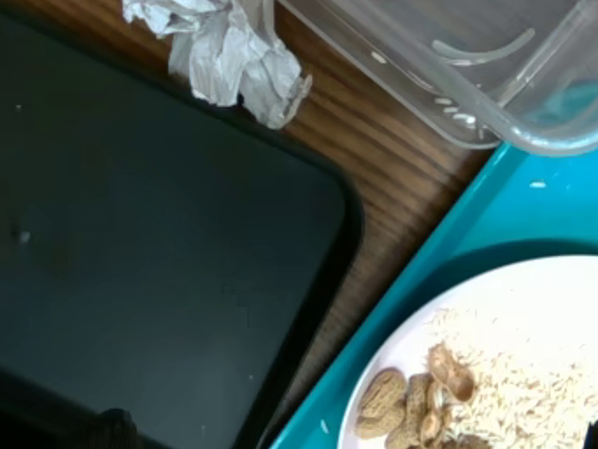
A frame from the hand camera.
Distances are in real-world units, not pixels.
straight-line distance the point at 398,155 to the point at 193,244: 95 mm
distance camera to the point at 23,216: 260 mm
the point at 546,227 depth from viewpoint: 222 mm
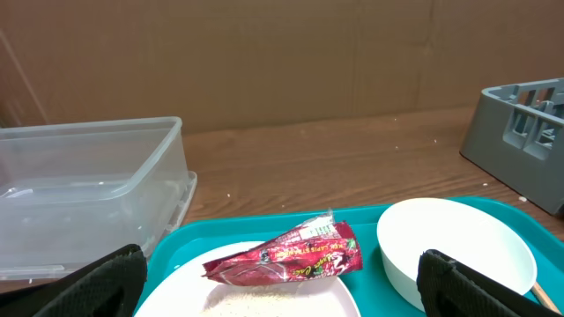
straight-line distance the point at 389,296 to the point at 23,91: 707 mm
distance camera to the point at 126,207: 265 mm
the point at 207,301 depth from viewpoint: 257 mm
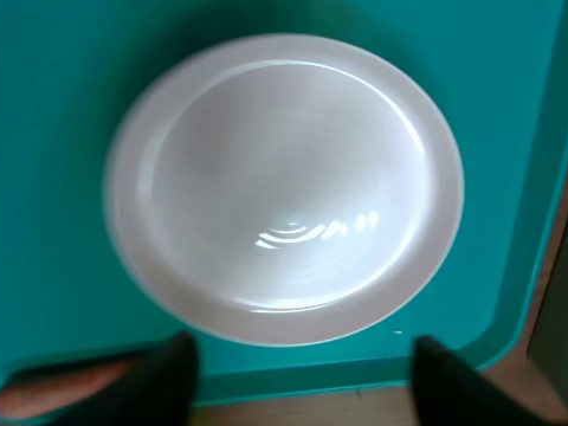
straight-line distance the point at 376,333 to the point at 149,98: 216 mm
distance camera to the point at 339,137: 200 mm
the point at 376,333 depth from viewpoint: 279 mm
